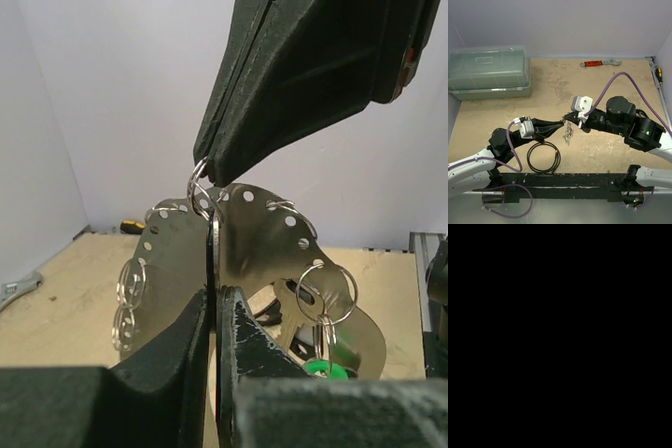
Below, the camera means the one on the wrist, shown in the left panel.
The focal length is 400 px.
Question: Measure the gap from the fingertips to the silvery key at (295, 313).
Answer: 33mm

